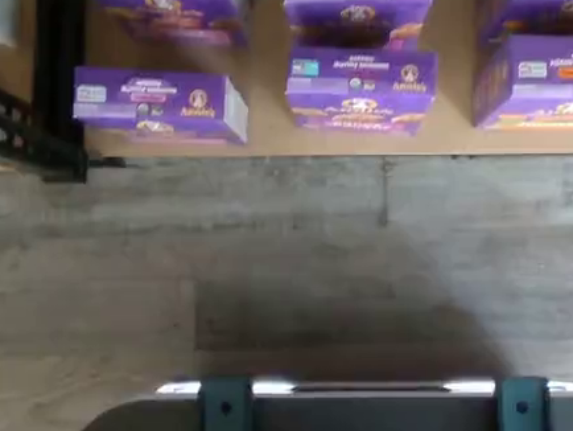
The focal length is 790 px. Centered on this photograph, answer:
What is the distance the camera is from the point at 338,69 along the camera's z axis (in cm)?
72.8

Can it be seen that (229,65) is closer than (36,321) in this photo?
Yes

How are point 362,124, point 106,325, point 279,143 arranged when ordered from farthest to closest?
point 106,325 > point 279,143 > point 362,124

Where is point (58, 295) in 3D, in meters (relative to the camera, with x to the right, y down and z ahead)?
(-0.284, 0.099, 1.029)

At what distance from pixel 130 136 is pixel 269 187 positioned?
19.2 cm

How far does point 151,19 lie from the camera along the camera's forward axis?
842mm

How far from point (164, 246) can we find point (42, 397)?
0.776 ft

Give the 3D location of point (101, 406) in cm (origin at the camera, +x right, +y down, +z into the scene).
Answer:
(-22.8, 23.6, 102.0)

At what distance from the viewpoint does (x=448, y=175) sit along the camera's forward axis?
0.994m

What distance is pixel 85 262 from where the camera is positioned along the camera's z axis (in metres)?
1.028

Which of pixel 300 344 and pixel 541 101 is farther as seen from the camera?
pixel 300 344

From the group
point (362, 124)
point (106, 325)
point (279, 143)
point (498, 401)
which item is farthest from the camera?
point (106, 325)

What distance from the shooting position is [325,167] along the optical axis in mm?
1008

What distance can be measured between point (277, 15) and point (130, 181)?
11.15 inches

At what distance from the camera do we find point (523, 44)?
71.3 cm

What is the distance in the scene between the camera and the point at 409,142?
0.930 meters

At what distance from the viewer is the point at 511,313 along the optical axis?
0.982m

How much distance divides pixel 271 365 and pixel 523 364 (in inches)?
12.36

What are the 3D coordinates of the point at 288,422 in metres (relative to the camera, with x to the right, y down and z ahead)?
(0.002, 0.170, 0.665)

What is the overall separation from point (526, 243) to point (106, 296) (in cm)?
53.1

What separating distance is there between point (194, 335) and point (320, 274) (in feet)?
0.570

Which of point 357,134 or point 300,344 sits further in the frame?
point 300,344

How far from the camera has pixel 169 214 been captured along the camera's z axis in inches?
40.22
